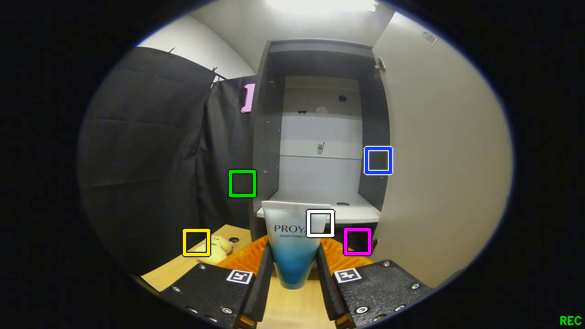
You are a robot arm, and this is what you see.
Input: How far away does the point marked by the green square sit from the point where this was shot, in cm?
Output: 87
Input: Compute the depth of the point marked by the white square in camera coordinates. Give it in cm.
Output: 10
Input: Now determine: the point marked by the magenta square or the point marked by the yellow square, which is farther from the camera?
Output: point marked by the yellow square
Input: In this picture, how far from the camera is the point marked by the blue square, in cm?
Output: 41
